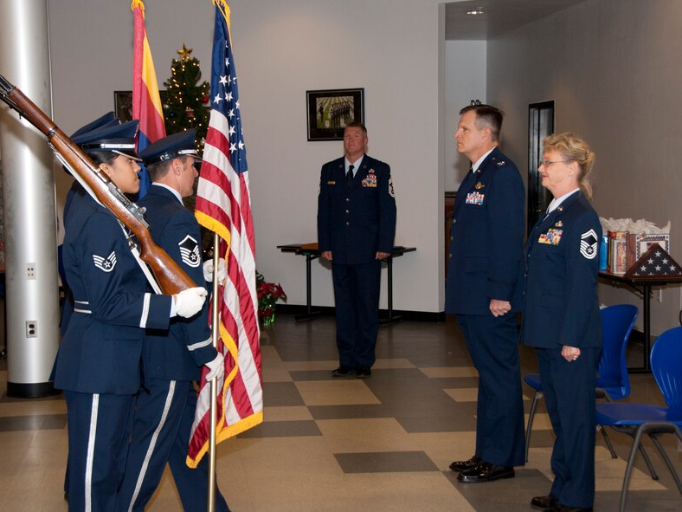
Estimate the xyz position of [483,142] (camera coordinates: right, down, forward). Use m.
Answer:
(0.65, -0.52, 3.98)

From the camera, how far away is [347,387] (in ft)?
19.4

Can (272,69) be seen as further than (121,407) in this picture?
Yes

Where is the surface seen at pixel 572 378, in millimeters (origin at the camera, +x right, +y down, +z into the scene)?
(912, 481, 3447)

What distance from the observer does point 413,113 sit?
28.9 ft

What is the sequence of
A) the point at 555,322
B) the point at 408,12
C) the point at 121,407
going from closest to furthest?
1. the point at 121,407
2. the point at 555,322
3. the point at 408,12

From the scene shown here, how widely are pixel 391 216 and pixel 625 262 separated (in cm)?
177

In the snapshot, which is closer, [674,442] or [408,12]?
[674,442]

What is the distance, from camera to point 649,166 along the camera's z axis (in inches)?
295

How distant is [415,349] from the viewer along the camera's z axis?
24.0 feet

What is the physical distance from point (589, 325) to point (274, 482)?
1623 mm

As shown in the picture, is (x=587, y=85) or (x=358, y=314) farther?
(x=587, y=85)

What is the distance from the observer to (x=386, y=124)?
8.91 m

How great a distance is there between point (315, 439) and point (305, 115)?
16.7ft

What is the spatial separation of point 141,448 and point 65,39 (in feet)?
24.4

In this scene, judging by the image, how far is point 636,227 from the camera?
6503mm

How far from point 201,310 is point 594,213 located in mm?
1578

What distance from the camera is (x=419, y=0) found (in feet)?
28.7

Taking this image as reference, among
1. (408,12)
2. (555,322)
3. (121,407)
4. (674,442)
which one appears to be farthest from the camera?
(408,12)

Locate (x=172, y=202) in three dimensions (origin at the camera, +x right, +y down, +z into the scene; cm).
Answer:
(-57, -18, 296)

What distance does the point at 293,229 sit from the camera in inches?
367

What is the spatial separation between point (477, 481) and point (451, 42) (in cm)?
889

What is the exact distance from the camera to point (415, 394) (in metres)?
5.73
